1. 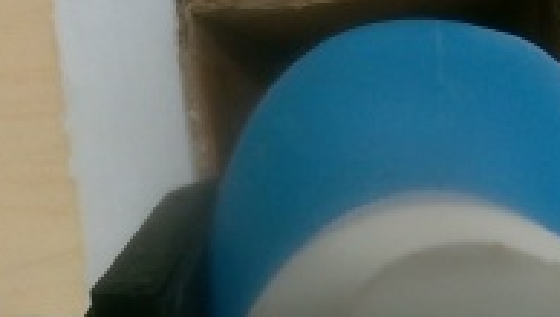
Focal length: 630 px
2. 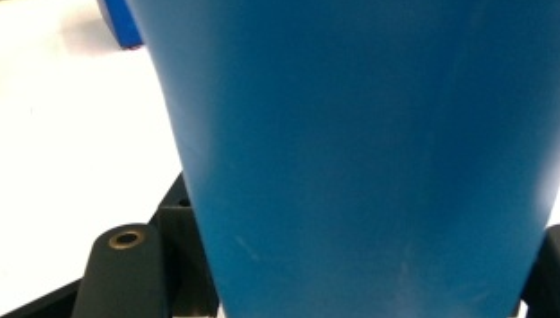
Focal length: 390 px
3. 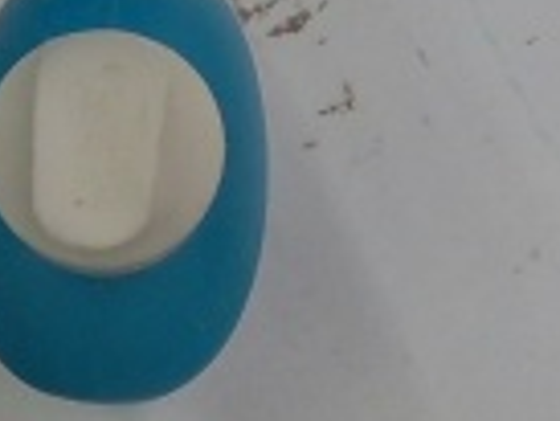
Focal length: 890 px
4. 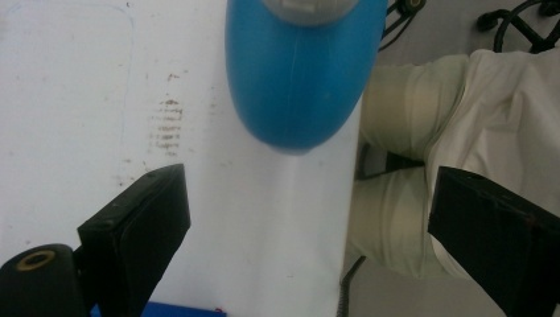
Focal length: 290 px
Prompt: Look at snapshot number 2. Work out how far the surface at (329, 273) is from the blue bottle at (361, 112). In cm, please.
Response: 2.7 centimetres

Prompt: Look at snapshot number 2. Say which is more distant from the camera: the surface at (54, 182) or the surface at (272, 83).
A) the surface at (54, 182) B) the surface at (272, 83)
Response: A

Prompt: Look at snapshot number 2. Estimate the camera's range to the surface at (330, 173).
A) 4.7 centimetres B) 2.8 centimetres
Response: A

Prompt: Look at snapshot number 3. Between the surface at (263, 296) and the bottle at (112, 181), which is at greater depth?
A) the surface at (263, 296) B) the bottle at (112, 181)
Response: A

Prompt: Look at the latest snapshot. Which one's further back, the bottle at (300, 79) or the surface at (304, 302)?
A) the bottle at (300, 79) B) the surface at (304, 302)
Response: B

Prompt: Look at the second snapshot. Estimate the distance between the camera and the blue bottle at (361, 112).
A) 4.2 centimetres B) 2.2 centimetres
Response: A

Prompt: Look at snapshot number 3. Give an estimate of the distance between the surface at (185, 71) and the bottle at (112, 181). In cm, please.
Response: 2.1 centimetres

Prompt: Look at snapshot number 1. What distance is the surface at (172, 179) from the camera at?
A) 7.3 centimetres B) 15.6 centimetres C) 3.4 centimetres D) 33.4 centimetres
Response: D

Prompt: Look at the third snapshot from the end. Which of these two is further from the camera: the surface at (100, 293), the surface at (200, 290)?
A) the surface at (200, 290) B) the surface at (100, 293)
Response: A

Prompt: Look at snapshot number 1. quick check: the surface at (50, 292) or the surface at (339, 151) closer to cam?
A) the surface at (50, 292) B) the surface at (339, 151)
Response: B

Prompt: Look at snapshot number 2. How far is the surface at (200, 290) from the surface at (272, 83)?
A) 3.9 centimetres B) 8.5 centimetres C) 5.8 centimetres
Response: C

